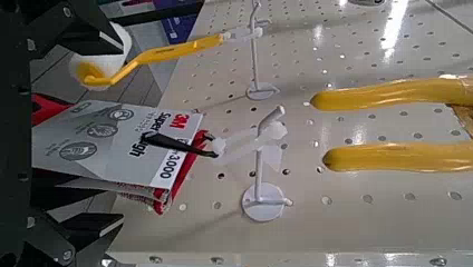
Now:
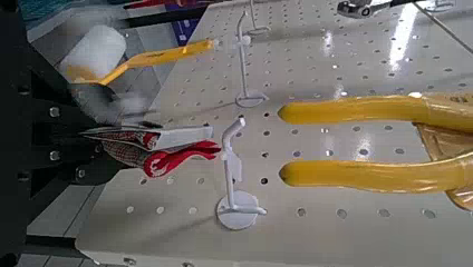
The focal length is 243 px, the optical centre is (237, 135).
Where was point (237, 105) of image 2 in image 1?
[247, 98]
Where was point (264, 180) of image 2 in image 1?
[287, 171]
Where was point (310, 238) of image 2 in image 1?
[339, 225]
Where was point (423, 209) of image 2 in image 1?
[448, 191]
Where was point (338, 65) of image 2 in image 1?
[345, 54]
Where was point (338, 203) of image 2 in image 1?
[362, 189]
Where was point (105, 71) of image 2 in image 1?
[114, 69]
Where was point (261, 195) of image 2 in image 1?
[284, 186]
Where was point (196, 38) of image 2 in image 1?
[197, 33]
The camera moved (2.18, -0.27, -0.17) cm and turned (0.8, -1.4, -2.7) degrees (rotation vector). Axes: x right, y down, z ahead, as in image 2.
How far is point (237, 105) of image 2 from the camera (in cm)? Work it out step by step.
Match in image 1: (247, 98)
Lens distortion: small
With the camera's turn undone = (247, 98) rotated by (-0.8, 1.4, 2.7) degrees = (255, 102)
Parallax in x = 255 - 237 = 18 px
Pixels from centre = 255 - 237 = 18 px
Depth = (focal length * move right - pixels from centre * move ahead) / parallax = (243 * 2.18 - 18 * (-0.17)) / 18 = (529.74 - (-3.06)) / 18 = 532.8 / 18 = 29.6 cm
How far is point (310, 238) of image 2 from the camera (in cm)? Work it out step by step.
Match in image 1: (339, 225)
Lens distortion: small
With the camera's turn undone = (339, 225) rotated by (-0.8, 1.4, 2.7) degrees = (342, 235)
Parallax in x = 342 - 310 = 32 px
Pixels from centre = 342 - 237 = 105 px
Depth = (focal length * move right - pixels from centre * move ahead) / parallax = (243 * 2.18 - 105 * (-0.17)) / 32 = (529.74 - (-17.85)) / 32 = 547.59 / 32 = 17.1 cm
